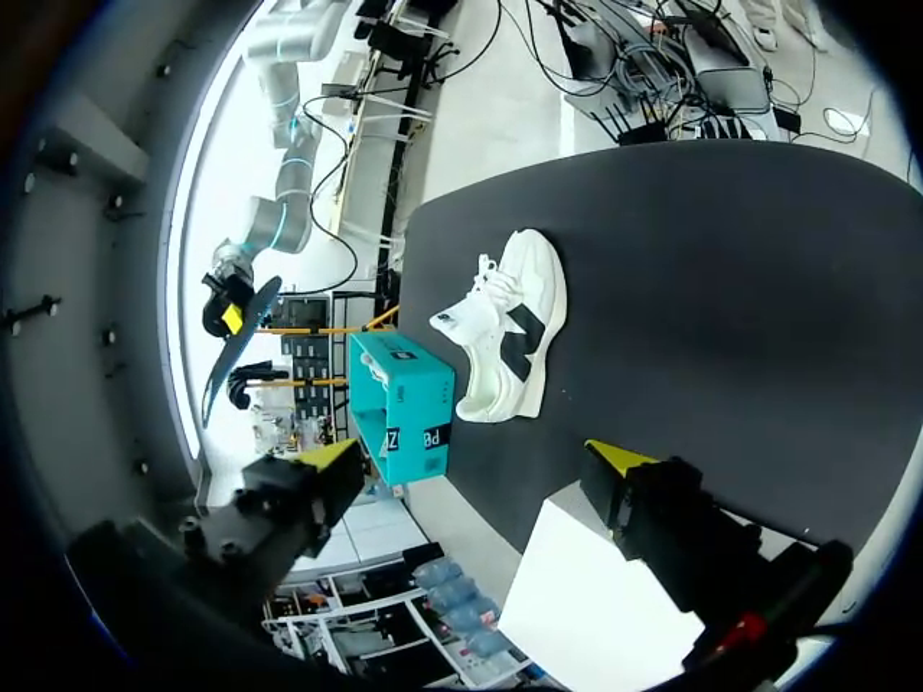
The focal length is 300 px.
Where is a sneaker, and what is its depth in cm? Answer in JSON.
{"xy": [508, 320], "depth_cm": 40.1}
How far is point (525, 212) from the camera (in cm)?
47.1
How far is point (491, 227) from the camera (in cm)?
55.0
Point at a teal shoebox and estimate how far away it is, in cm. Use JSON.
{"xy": [401, 414], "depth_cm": 61.4}
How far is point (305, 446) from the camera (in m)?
3.137
